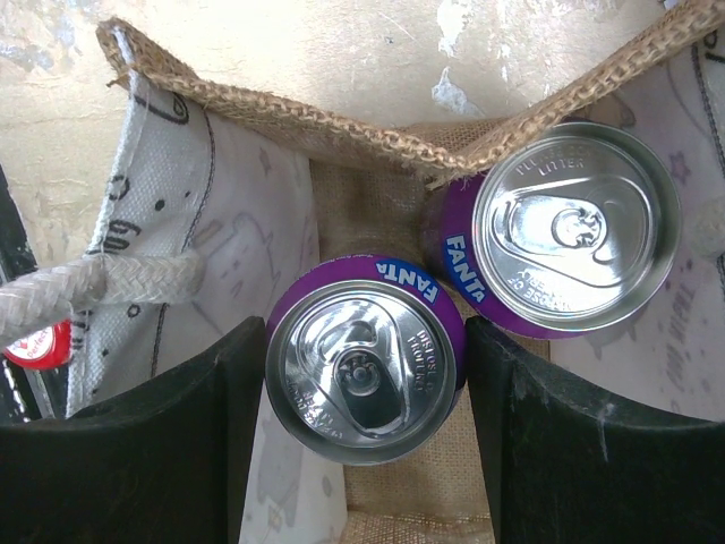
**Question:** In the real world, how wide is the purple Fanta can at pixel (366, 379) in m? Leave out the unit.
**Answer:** 0.055

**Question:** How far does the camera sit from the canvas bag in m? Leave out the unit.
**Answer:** 0.232

